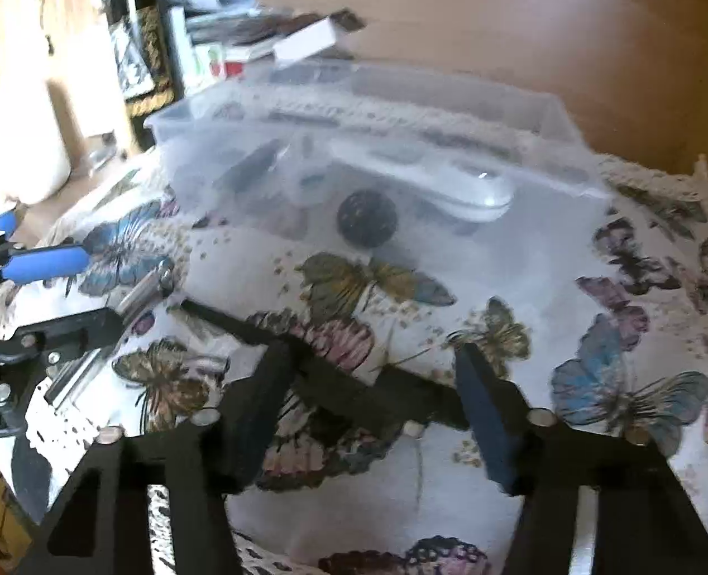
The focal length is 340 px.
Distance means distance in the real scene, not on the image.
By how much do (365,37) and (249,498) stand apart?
0.434 m

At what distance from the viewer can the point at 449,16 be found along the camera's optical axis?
10.98 inches

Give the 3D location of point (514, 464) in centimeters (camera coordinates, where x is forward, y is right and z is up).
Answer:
(6.4, 3.5, -4.1)

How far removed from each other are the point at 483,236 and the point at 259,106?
28.2cm

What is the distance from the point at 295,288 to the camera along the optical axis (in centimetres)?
17.2

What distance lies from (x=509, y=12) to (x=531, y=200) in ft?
0.981

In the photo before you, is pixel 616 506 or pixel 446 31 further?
pixel 446 31

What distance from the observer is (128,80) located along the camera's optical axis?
0.246 meters

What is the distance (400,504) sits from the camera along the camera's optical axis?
104 millimetres

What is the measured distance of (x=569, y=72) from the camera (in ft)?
0.886

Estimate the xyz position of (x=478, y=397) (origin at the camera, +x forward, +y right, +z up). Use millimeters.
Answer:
(89, 35, -31)

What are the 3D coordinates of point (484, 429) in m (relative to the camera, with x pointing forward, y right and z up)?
(0.082, 0.034, -0.039)

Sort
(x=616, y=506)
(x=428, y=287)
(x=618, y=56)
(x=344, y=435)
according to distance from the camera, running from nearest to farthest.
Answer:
(x=616, y=506) → (x=344, y=435) → (x=428, y=287) → (x=618, y=56)

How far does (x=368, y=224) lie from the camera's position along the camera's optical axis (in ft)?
0.560

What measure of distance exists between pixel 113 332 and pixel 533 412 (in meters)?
0.163

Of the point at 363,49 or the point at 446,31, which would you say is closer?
the point at 446,31

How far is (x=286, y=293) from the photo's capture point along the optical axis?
17.1cm

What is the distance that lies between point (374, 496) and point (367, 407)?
0.035m

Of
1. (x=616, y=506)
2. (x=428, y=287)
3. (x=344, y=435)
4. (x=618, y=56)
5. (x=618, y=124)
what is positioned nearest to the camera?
(x=616, y=506)

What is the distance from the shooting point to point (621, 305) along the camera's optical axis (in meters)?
0.158

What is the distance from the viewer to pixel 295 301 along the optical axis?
16.8 centimetres

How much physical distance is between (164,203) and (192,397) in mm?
163

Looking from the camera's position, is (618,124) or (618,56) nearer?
(618,56)
